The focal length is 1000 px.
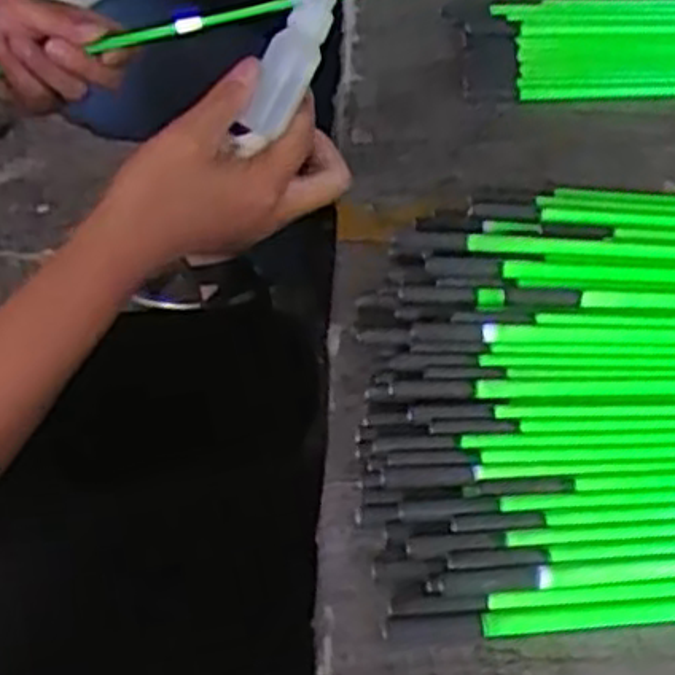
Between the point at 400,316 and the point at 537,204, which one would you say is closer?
the point at 400,316

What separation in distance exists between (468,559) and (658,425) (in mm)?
112

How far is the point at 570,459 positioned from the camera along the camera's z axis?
0.416 meters

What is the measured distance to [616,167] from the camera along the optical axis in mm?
628

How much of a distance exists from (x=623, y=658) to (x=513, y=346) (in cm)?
15.9

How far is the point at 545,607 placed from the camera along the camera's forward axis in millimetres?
370

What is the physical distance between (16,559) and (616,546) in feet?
1.524

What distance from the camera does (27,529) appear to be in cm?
71.4

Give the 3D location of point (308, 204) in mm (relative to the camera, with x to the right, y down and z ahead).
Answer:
(-16, -74, 573)

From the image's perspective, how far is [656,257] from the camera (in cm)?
50.6

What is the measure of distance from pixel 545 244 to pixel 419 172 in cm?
13.8

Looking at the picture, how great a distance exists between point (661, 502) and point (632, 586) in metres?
0.042

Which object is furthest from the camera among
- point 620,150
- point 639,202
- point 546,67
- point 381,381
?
point 546,67

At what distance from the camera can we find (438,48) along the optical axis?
2.535ft

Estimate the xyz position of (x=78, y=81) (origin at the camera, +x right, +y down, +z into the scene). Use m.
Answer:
(-0.170, -0.168, 0.693)

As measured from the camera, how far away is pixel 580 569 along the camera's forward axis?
0.375 m

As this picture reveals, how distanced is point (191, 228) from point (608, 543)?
275 mm

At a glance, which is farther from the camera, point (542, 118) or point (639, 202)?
point (542, 118)

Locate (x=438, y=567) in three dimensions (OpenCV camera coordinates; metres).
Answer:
(0.039, 0.089, 0.382)

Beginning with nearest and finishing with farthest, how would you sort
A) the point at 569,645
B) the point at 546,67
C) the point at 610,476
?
the point at 569,645 → the point at 610,476 → the point at 546,67

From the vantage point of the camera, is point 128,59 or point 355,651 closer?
point 355,651

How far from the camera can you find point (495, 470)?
1.368ft

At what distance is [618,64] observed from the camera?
0.718m
